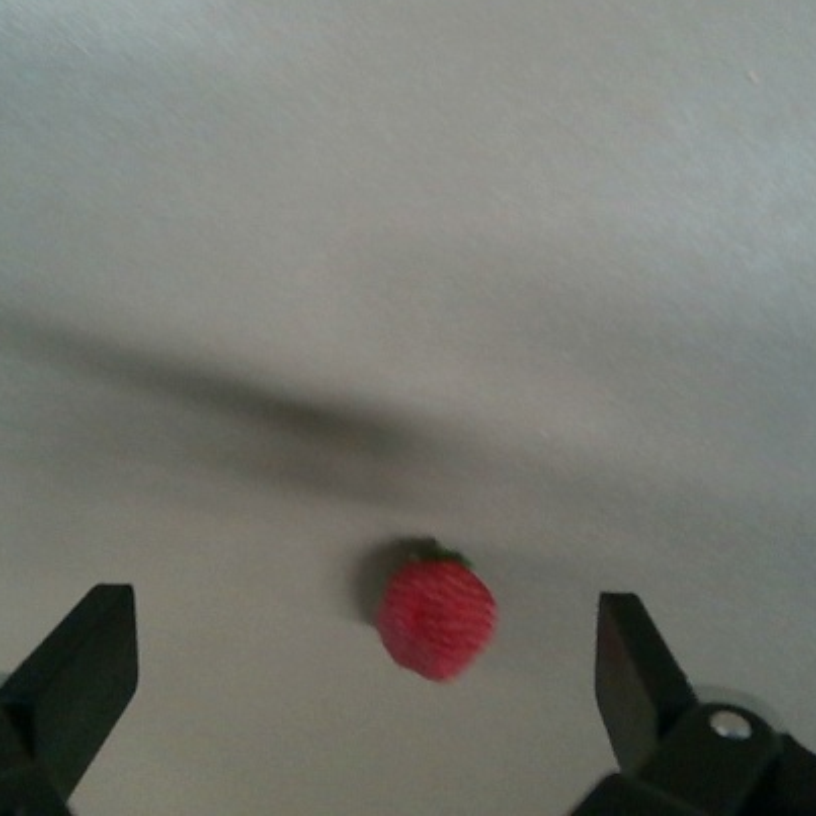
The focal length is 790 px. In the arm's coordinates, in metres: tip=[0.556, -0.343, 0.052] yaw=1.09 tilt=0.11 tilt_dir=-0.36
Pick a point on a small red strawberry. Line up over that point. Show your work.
Small red strawberry: pixel (436, 622)
Going straight down, the gripper lands at: (378, 521)
Gap right in the picture ≈ 0.015 m
Gap up in the picture ≈ -0.020 m
Picture right, in the arm's axes = (cos(yaw), sin(yaw)) = (cos(1.09), sin(1.09)) = (0.462, 0.887)
Picture up, in the arm's axes = (-sin(yaw), cos(yaw)) = (-0.887, 0.462)
Move = gap right · picture right + gap up · picture up = 0.015 · (0.462, 0.887) + (-0.020) · (-0.887, 0.462) = (0.025, 0.004) m
New position = tip + move = (0.556, -0.343) + (0.025, 0.004) = (0.581, -0.339) m
Length of the move = √(0.025² + 0.004²) = 0.025 m
Lined up before the move (within 0.02 m)? 0.025 ≥ 0.02, so no
